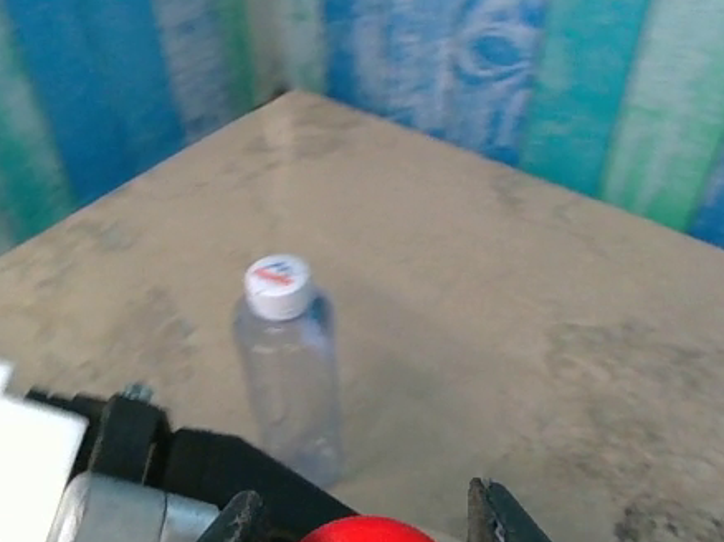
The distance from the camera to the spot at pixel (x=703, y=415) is 46.9 cm.
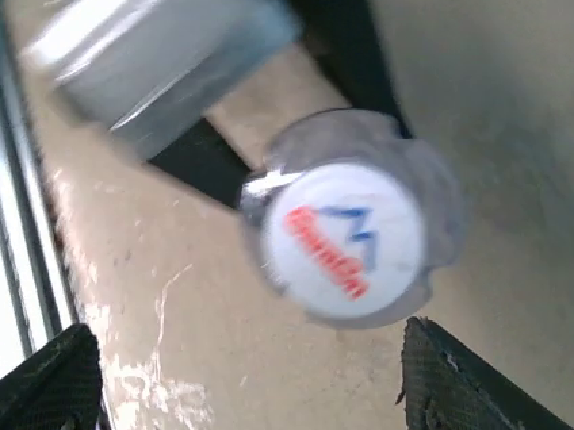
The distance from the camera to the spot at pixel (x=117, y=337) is 35.4 cm.
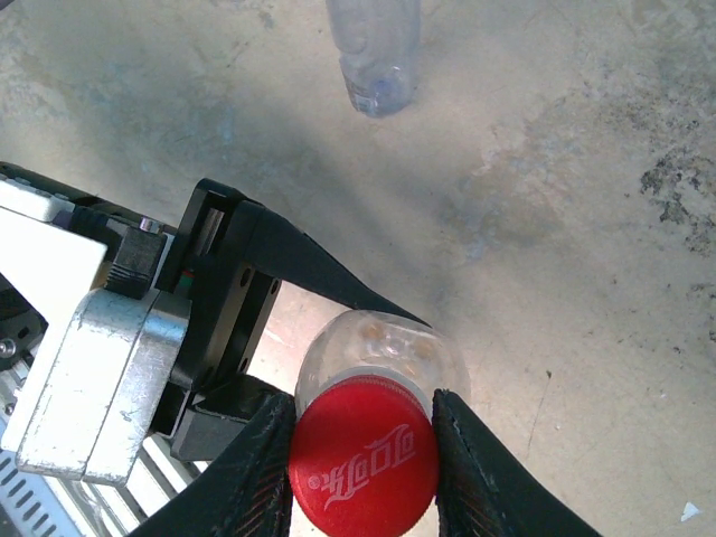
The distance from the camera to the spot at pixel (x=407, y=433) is 8.4 cm.
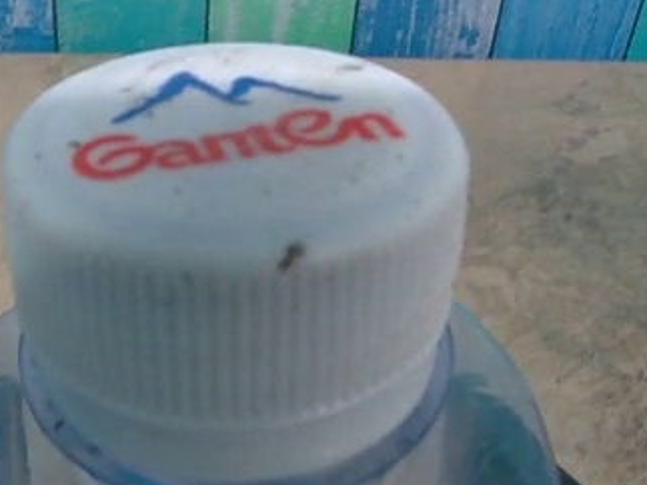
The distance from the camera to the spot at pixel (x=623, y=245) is 36.4 cm.
